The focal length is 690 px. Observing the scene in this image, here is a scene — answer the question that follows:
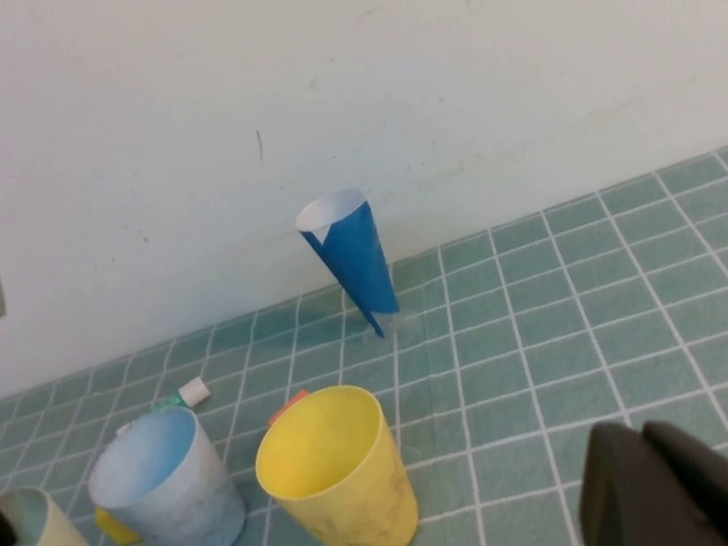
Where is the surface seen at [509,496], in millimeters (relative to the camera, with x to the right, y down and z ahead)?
(88, 123, 396)

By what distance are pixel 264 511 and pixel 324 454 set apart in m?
0.076

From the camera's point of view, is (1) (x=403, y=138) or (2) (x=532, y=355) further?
(1) (x=403, y=138)

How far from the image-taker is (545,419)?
1.402ft

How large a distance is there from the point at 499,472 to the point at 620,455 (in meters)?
0.327

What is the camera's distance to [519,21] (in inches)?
20.48

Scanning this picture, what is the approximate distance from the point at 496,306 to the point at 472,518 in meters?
0.182

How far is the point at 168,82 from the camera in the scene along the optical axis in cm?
55.3

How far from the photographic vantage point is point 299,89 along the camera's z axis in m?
0.554

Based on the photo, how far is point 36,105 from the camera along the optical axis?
1.857ft

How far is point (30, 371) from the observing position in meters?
0.727

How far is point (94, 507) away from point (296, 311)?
0.232m

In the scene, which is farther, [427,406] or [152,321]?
[152,321]

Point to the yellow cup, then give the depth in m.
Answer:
(337,466), 0.425 m

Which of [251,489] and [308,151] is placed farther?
[308,151]

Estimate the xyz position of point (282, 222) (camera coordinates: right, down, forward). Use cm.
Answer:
(-6.6, -5.5, 62.3)

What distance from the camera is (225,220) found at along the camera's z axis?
624 millimetres

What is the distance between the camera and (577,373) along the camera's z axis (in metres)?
0.446
